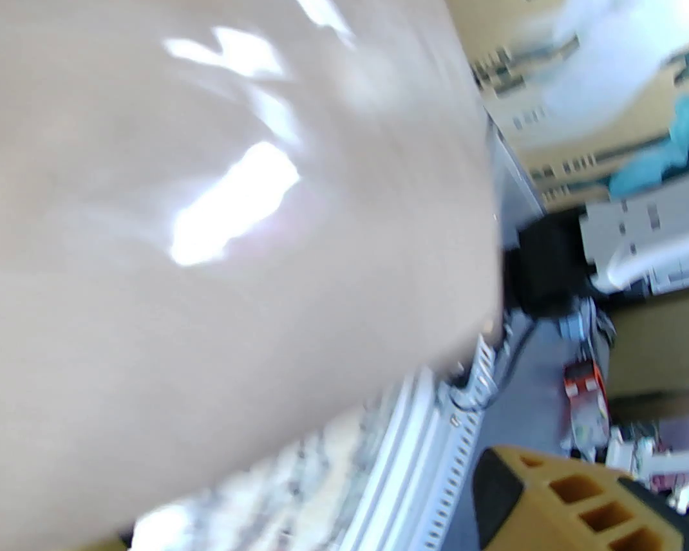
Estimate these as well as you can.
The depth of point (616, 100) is 48 centimetres.
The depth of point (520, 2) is 43 centimetres.
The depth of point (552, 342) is 60 centimetres.
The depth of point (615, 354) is 279 centimetres.
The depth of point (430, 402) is 36 centimetres.
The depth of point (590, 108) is 51 centimetres.
